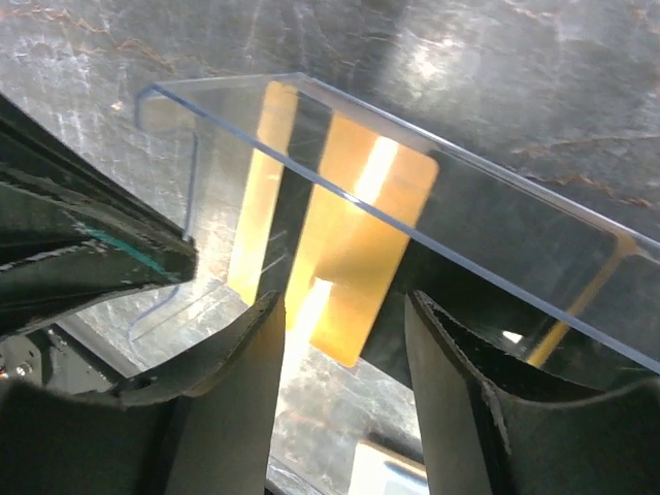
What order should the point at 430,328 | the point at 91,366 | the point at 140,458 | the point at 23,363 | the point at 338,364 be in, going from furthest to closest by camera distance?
the point at 23,363 > the point at 91,366 > the point at 338,364 > the point at 430,328 > the point at 140,458

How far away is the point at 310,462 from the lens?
235 millimetres

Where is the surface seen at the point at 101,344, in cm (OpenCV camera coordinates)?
(-15.4, 6.6, 30.5)

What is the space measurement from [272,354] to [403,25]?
0.334 feet

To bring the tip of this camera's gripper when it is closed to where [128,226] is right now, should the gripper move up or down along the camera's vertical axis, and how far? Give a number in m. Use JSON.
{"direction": "up", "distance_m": 0.024}

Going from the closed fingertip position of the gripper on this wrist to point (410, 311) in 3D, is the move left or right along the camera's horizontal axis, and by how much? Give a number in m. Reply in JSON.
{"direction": "right", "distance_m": 0.021}

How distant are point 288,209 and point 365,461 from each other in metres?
0.123

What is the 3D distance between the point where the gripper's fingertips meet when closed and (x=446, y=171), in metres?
0.053

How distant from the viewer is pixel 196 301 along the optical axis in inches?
9.07

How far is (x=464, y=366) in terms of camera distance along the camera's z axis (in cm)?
8.2

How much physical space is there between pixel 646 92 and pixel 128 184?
0.689 feet

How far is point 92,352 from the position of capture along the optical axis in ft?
1.047

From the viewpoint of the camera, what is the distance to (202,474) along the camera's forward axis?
0.221 ft

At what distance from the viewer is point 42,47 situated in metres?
0.214

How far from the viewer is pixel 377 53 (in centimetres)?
13.6

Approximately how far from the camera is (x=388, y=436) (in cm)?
19.9

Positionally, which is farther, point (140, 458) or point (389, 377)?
point (389, 377)

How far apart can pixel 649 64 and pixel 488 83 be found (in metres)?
0.038

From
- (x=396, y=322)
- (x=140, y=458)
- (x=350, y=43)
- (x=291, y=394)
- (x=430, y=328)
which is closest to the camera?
(x=140, y=458)

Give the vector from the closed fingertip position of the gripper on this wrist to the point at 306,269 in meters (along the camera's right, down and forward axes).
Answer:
(-0.015, -0.009, 0.034)

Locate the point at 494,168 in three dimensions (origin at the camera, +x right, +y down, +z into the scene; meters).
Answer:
(0.050, -0.024, 0.132)

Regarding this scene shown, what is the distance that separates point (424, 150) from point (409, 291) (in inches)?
1.80

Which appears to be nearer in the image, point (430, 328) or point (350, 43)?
point (430, 328)

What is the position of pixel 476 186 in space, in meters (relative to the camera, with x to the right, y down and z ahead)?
(0.044, -0.018, 0.130)

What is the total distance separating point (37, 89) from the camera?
0.745ft

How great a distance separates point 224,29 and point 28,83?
13.3cm

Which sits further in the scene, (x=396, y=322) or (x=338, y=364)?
(x=338, y=364)
